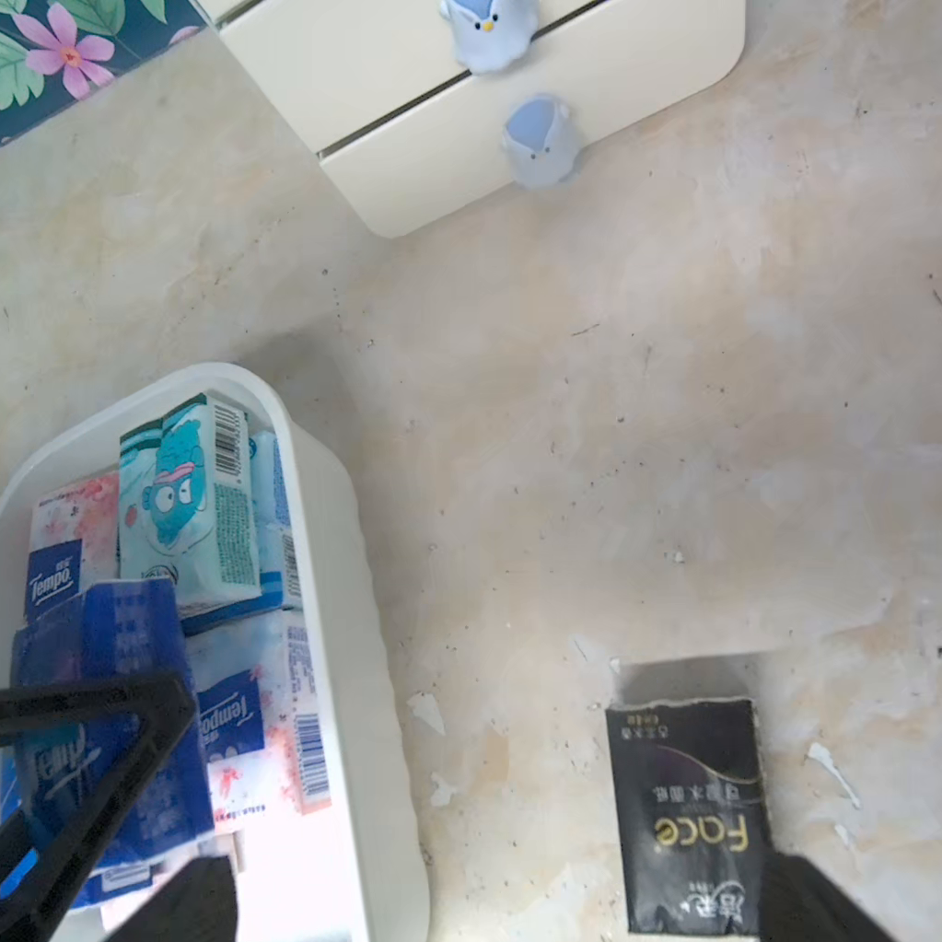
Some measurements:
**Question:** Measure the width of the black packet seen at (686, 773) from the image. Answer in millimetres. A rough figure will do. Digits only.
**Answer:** 43

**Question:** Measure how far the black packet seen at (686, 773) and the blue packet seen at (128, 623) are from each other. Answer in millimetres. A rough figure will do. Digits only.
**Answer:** 185

